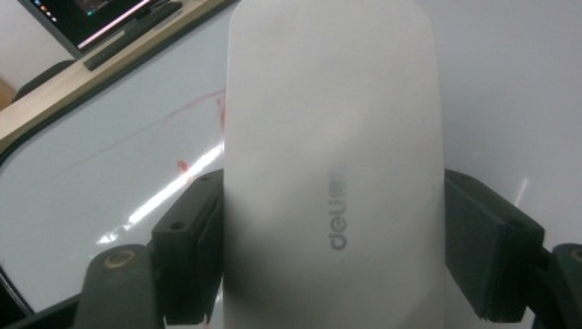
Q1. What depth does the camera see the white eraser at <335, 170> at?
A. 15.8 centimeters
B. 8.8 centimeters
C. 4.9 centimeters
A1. B

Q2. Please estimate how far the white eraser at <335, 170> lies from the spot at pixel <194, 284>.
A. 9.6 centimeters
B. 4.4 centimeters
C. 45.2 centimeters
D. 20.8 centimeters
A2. B

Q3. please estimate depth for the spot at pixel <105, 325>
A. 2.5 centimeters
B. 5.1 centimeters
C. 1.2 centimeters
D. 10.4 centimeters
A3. B

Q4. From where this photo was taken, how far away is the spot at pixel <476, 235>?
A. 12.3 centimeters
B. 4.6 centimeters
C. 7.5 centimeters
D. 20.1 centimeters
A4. C

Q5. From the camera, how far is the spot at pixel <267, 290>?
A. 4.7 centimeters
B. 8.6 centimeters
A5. B

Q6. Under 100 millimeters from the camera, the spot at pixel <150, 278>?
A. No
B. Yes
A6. B

